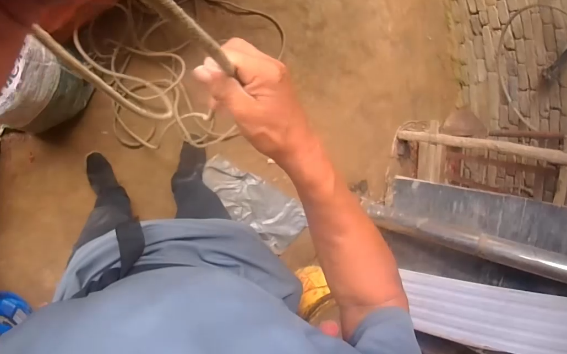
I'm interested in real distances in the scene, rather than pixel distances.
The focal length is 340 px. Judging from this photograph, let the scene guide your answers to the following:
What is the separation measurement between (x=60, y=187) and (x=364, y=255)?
1208 millimetres

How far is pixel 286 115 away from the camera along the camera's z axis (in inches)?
12.40

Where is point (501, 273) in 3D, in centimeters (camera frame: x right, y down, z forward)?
(103.1, 43.7, 127.9)

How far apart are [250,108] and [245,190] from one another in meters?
1.191

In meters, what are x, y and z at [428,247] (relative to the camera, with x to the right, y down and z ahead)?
(0.724, 0.341, 1.530)

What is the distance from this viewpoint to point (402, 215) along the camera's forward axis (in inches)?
60.80

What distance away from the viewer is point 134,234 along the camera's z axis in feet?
1.169

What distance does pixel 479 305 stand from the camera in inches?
50.30

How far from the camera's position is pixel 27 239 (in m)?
1.077

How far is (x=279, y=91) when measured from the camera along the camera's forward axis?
307 mm

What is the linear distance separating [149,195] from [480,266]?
1.538 m

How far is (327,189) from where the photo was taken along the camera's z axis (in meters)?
0.342

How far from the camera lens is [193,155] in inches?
52.06

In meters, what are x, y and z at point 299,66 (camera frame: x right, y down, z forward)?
(0.083, -0.477, 1.436)

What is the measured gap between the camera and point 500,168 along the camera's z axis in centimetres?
166.0

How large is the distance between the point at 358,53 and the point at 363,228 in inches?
52.86
